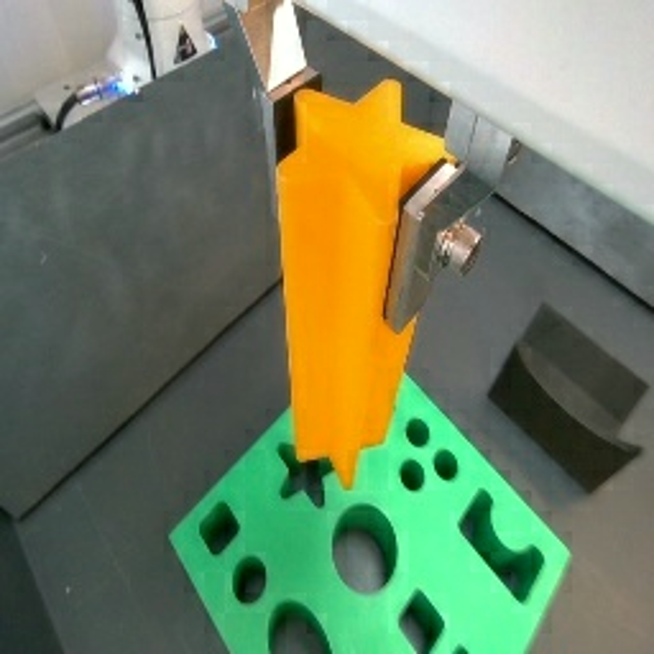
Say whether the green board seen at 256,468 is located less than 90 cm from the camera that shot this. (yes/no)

yes

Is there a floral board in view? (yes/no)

no

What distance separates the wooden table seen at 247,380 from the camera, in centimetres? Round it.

I can't find the wooden table in this picture.

